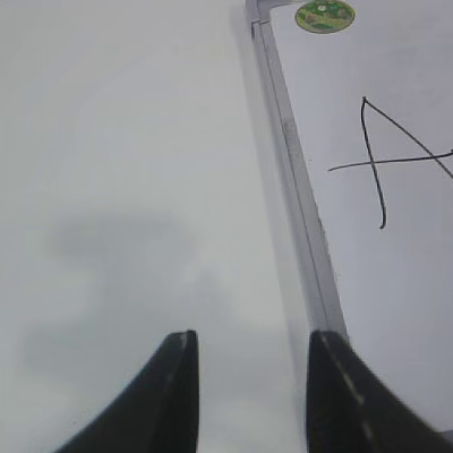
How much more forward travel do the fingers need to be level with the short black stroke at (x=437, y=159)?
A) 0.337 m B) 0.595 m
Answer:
A) 0.337 m
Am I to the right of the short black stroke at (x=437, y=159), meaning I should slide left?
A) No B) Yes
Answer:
A) No
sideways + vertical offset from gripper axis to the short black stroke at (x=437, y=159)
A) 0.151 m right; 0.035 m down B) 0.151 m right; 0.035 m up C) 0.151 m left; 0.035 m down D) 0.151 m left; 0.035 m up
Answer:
A) 0.151 m right; 0.035 m down
